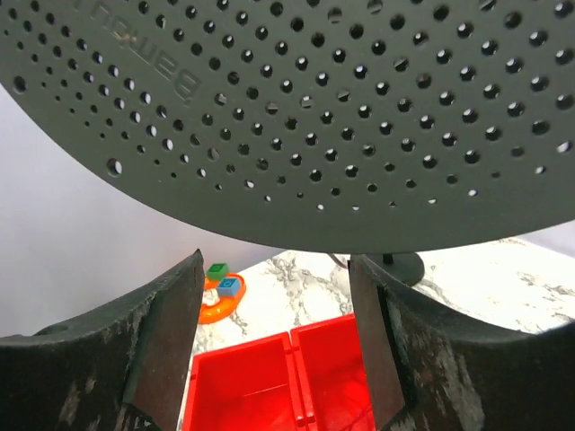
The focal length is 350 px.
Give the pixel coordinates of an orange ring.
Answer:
(213, 310)

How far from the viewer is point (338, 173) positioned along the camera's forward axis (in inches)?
2.29

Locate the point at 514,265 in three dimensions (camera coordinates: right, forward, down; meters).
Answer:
(0.357, 0.555, 0.076)

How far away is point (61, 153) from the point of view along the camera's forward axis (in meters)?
0.562

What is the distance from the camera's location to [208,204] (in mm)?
65

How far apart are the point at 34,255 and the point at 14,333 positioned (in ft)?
0.508

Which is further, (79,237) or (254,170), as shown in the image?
(79,237)

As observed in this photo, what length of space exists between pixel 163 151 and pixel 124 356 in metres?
0.047

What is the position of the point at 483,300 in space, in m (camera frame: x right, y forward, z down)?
(0.280, 0.505, 0.120)

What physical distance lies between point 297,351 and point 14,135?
1.730 feet

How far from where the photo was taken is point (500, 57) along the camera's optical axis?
1.93 inches

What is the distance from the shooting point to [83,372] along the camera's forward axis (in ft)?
0.206

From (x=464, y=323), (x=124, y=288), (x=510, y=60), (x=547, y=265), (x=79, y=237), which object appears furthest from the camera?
(x=124, y=288)

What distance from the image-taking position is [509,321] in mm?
461

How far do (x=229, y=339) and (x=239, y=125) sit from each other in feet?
1.775

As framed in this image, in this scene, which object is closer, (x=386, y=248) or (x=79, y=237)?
(x=386, y=248)

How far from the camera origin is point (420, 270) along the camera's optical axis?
579mm

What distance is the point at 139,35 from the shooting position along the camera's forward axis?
0.060 metres
